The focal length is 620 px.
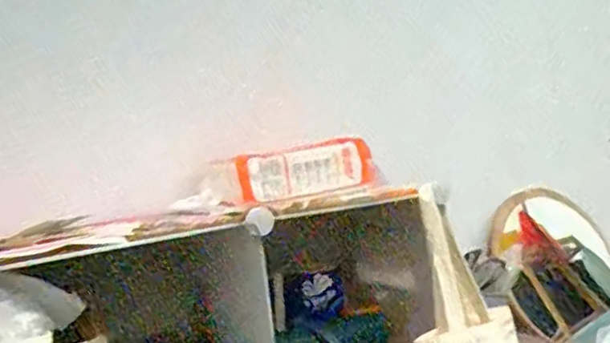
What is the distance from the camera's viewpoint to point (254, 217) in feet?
2.522

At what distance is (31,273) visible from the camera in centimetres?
65.4

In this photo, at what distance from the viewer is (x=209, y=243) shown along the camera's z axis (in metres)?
0.763

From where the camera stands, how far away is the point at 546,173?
1.834m

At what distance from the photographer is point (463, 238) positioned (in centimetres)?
189.6

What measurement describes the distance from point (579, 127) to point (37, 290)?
1.556 metres

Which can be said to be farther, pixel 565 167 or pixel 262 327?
pixel 565 167

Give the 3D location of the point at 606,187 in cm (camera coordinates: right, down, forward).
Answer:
(88.6, 4.8, 183.8)

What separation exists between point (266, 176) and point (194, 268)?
19.6 centimetres

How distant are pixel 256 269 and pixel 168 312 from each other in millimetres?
126

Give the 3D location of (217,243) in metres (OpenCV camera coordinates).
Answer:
(-0.107, 0.088, 0.769)

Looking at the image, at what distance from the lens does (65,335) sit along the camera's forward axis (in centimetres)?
74.8

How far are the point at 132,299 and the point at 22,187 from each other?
0.630 ft

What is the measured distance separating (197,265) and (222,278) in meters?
0.050

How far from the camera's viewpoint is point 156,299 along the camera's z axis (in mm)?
787

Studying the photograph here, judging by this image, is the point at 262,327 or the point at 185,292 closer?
the point at 185,292

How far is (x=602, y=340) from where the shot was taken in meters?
1.293

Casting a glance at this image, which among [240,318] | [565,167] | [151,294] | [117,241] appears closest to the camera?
[117,241]

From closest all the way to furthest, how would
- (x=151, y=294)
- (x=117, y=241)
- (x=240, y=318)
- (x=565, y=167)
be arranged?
1. (x=117, y=241)
2. (x=151, y=294)
3. (x=240, y=318)
4. (x=565, y=167)

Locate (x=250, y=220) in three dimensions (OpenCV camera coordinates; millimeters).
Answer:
(-66, 60, 766)

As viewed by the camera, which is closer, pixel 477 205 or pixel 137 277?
pixel 137 277

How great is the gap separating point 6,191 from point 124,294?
184 millimetres

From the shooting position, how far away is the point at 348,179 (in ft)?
3.229
